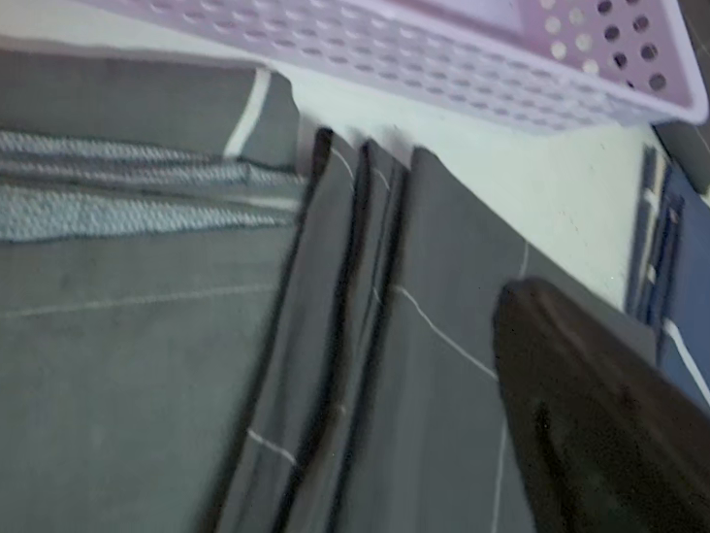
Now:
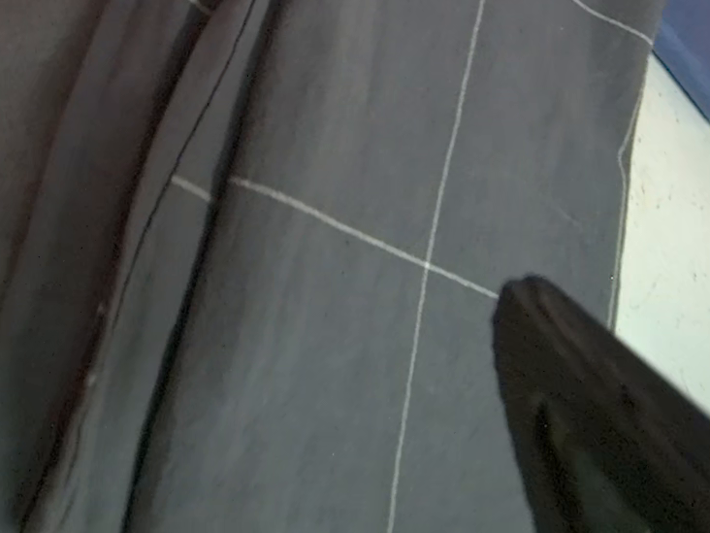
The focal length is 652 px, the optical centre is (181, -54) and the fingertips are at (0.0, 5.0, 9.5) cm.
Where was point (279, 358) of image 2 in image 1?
out of view
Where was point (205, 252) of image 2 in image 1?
out of view
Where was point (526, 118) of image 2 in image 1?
out of view
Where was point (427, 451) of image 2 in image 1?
out of view
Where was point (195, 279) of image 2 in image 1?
out of view
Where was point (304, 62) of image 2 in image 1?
[367, 515]
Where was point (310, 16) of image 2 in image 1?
[370, 477]
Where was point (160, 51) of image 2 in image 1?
[272, 503]
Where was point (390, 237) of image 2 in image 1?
out of view
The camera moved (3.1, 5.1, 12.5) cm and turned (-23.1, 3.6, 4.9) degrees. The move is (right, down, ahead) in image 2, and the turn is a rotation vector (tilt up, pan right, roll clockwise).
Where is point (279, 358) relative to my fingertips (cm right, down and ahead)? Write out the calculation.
Same point in image 1: out of view, so can't triangulate
Depth by eye ≈ 15.0 cm
Right of the camera ≈ 2.3 cm
Down from the camera ≈ 8.9 cm
From the fingertips = (right, down, depth) − fingertips = (2.3, 8.9, 15.0) − (0.0, 5.0, 9.5) = (2.3, 3.9, 5.5) cm
If I closed now, would that point be between the fingertips? no
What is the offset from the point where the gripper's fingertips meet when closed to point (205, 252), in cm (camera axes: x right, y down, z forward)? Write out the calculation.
Same point in image 1: out of view, so can't triangulate
Depth by eye ≈ 14.8 cm
Right of the camera ≈ 0.5 cm
Down from the camera ≈ 6.5 cm
From the fingertips = (right, down, depth) − fingertips = (0.5, 6.5, 14.8) − (0.0, 5.0, 9.5) = (0.5, 1.5, 5.3) cm
If I closed now, would that point be between the fingertips? no
